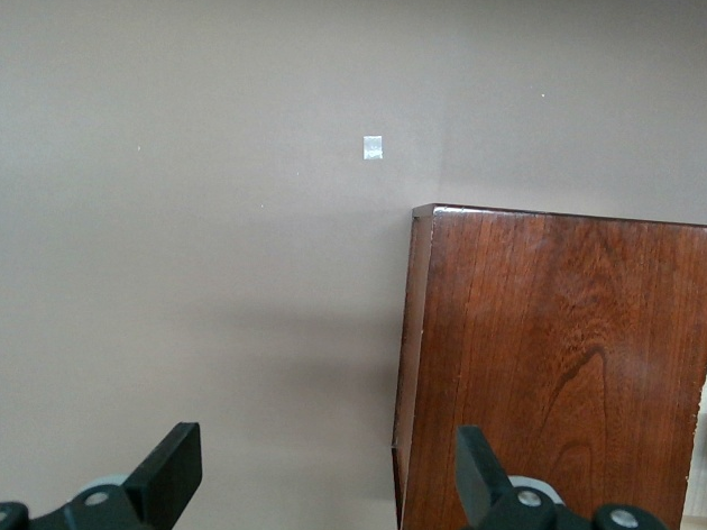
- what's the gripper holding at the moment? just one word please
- nothing
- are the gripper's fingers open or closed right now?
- open, spread apart
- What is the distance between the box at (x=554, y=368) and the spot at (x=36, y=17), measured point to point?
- It's about 74.7 cm.
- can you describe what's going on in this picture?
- two black gripper fingers poke in from the bottom, in front of a plain greyish wall. on the right there's a glossy reddish-brown wooden piece with a visible grain, and a small pale square is stuck on the wall above and to the left of it.
